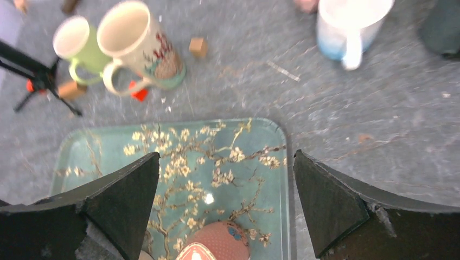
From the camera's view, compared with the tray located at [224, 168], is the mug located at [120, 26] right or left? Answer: Left
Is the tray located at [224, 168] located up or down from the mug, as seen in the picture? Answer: Down
